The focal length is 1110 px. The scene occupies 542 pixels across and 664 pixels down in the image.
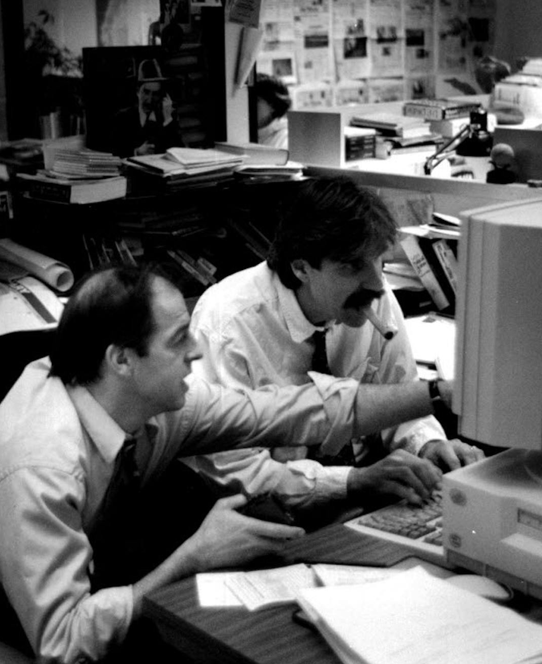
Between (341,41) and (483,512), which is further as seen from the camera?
(341,41)

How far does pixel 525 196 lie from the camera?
10.4 ft

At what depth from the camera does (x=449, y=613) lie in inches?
54.1

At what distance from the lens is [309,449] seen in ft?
7.79

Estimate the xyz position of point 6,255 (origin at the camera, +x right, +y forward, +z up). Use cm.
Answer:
(-84, 350, 24)

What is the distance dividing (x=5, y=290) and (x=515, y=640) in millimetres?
2324

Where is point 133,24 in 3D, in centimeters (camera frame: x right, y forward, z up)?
(-53, 422, 118)

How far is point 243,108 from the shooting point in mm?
4325

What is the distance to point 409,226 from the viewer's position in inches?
135

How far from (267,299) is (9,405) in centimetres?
77

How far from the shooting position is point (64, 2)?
412cm

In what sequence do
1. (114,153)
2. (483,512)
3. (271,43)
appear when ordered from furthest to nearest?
1. (271,43)
2. (114,153)
3. (483,512)

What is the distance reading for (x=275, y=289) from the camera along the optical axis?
95.1 inches

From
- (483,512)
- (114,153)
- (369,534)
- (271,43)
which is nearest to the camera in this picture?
(483,512)

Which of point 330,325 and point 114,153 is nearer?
point 330,325

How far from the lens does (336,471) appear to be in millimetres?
2040

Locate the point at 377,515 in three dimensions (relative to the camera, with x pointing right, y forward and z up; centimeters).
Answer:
(18, 183, -30)

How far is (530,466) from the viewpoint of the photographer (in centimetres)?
150

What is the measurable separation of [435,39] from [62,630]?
229 inches

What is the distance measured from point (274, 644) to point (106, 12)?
10.9ft

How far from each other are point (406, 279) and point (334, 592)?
206 centimetres

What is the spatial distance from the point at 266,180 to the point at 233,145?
13.0 inches

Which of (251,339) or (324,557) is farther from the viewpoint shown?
(251,339)
